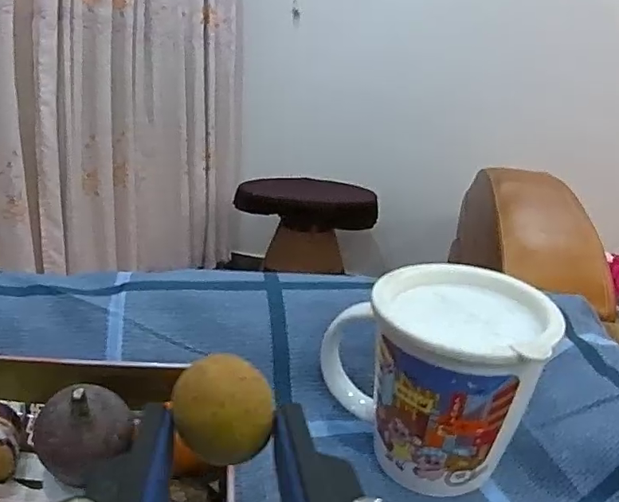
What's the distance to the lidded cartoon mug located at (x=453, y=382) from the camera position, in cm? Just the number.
19.8
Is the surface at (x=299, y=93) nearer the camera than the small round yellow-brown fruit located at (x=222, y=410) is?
no
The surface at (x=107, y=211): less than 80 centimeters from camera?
no
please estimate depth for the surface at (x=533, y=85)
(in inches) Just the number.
81.0
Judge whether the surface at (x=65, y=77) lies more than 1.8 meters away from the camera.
no
